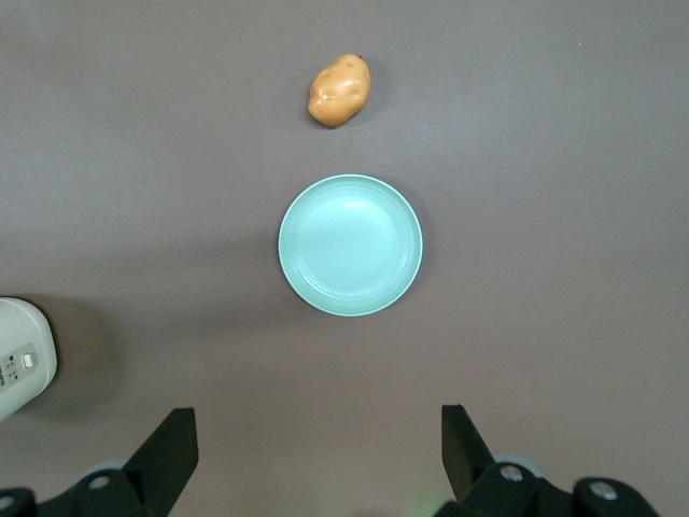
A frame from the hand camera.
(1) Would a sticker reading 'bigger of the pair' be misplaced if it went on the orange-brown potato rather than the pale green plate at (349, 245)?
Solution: Yes.
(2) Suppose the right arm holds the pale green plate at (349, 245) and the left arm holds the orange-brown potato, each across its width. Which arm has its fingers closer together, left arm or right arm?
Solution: Left arm.
